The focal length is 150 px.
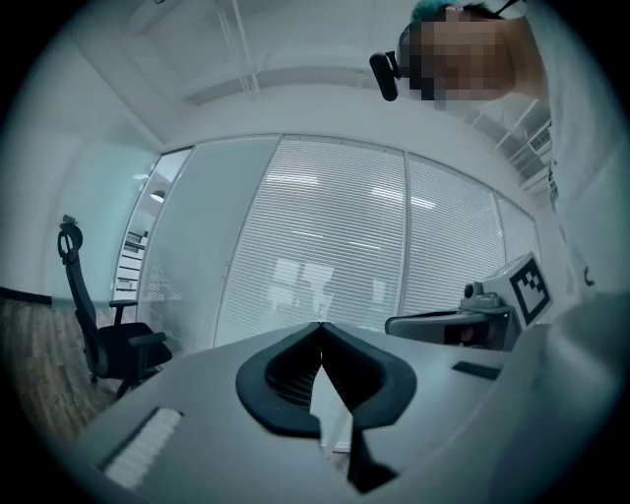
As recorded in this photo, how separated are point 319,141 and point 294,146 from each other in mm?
219

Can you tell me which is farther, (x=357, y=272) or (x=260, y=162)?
(x=260, y=162)

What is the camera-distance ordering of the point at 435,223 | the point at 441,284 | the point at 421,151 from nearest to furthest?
the point at 441,284, the point at 435,223, the point at 421,151

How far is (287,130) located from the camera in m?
1.158

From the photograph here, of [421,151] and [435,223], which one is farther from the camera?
[421,151]

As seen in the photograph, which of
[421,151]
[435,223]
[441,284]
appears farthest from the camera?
[421,151]

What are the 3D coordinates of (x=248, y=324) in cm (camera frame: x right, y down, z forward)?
(-42.1, 46.3, 82.8)

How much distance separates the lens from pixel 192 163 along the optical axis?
4.045ft

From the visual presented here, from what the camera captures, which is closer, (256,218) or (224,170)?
(256,218)

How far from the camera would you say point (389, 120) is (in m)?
0.927

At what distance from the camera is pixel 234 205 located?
1037 millimetres

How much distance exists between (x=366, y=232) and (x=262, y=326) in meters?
0.870

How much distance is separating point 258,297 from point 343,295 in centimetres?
51.4

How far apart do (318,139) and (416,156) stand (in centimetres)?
87.8

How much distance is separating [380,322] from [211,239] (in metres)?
1.287

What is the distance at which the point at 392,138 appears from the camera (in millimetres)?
1006

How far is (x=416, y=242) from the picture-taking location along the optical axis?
0.869 metres

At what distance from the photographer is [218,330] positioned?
0.828 metres

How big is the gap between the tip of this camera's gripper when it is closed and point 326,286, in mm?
758

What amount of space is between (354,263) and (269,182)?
862 mm

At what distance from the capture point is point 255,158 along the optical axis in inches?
44.65

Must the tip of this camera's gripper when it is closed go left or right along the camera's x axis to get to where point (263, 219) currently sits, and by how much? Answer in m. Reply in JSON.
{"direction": "left", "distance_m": 0.372}

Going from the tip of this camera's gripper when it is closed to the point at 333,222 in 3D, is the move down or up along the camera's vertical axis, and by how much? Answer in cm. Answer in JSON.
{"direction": "up", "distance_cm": 23.1}

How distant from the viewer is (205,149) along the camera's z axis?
1268mm

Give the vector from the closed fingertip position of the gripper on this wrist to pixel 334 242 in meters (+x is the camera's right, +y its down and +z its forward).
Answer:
(0.104, -0.102, 0.797)

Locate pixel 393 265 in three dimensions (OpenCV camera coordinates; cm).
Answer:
(47.3, 9.0, 84.7)

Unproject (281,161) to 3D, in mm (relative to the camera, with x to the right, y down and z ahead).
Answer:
(-286, -729, 1097)
